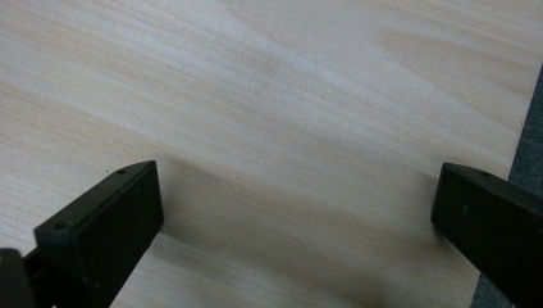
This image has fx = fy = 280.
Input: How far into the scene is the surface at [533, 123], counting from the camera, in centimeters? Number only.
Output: 76.0
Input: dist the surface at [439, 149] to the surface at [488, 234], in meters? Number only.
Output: 0.038
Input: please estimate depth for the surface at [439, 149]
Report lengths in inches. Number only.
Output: 3.8
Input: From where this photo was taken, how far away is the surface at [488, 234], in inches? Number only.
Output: 2.6
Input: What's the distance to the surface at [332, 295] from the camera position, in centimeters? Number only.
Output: 9.3
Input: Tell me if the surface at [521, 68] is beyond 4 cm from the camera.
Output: yep
